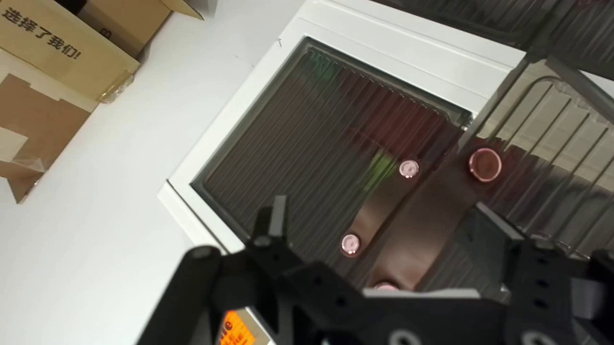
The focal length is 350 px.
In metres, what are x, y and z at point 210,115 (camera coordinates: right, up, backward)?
(-0.215, 0.127, -0.784)

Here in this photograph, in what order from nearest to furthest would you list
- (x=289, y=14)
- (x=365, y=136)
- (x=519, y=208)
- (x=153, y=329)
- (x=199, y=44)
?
1. (x=153, y=329)
2. (x=519, y=208)
3. (x=365, y=136)
4. (x=289, y=14)
5. (x=199, y=44)

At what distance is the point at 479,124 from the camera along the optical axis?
0.887ft

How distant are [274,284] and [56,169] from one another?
1092 millimetres

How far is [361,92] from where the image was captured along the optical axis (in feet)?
1.057

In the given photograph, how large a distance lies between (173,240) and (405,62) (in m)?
0.590

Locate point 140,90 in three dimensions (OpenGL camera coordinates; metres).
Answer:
(-0.435, 0.214, -0.922)

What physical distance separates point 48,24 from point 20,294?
63.8cm

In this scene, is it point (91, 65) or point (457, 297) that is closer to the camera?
point (457, 297)

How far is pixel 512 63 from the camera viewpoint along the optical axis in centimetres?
26.8

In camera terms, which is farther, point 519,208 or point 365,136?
point 365,136

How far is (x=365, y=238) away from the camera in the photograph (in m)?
0.272

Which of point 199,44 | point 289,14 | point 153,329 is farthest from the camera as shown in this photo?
point 199,44

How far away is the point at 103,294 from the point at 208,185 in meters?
0.555

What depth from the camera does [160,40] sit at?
95.9 cm

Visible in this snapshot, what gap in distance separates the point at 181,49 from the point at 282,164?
71.7 centimetres

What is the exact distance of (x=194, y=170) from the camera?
0.373 m

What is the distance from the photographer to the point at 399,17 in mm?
321

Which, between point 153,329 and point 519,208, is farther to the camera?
point 519,208

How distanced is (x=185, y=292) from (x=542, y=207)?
244 millimetres

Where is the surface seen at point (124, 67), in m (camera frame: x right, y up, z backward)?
(-0.485, 0.281, -0.938)

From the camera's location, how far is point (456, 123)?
0.278 metres

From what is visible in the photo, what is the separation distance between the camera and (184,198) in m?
0.366
